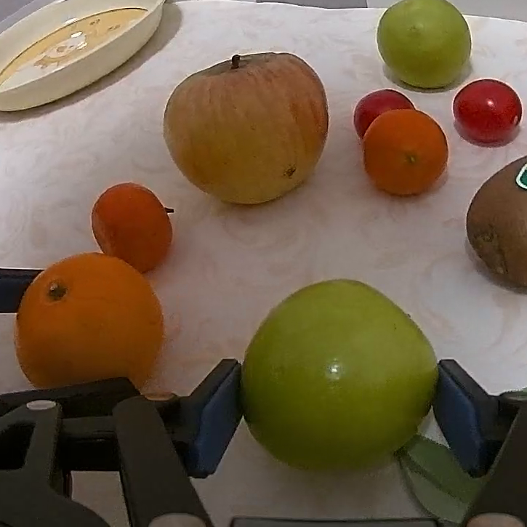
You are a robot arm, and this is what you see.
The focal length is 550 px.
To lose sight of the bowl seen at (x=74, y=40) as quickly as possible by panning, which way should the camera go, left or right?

right

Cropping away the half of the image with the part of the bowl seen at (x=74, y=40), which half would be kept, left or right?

right

